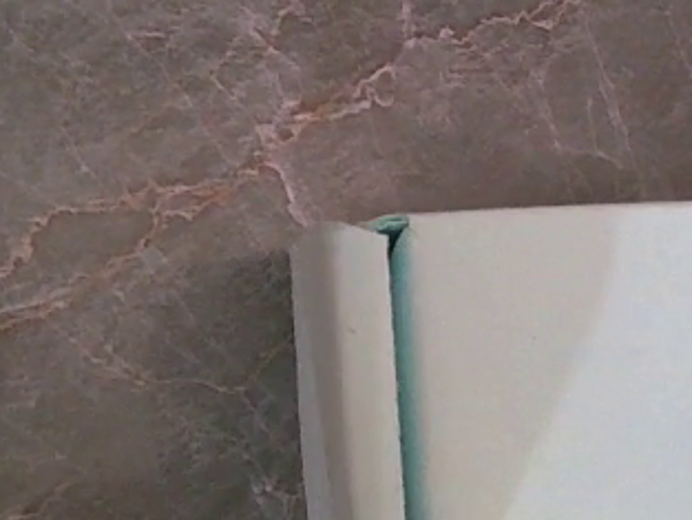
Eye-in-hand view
The distance of the surface at [284, 474] from the surface at [600, 237] is about six centimetres.
The z-distance from the camera to the surface at [45, 335] is twelve centimetres.
In camera coordinates, the surface at [600, 237] has a depth of thirteen centimetres.
The distance between the lens and the surface at [591, 443] is thirteen centimetres.
The depth of the surface at [423, 364] is twelve centimetres.
The distance from the surface at [423, 364] to the surface at [591, 443] is three centimetres.
The range from the camera to the surface at [284, 474] is thirteen centimetres.
